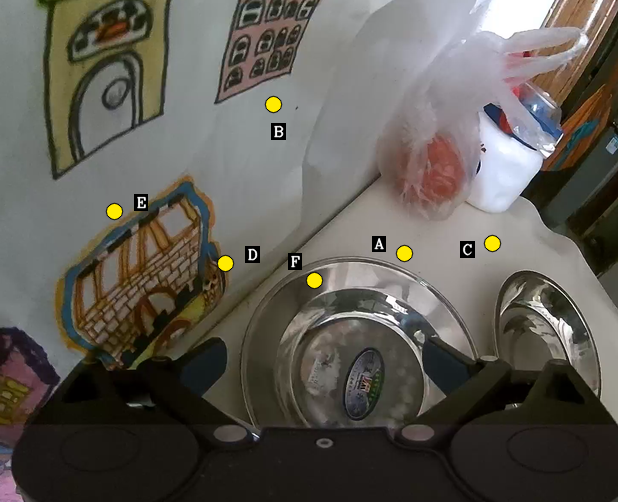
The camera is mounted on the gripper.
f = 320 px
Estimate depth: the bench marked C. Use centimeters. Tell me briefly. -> 30.7 cm.
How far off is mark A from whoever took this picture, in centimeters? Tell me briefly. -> Roughly 26.6 cm.
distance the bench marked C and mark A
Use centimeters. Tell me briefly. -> Straight line: 12.5 cm.
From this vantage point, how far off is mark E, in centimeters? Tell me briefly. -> I'd estimate 7.7 cm.
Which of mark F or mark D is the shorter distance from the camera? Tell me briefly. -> It looks like mark D is nearer.
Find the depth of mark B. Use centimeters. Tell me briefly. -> I'd say 11.0 cm.
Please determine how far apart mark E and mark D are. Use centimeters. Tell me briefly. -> Best guess: 7.6 cm.
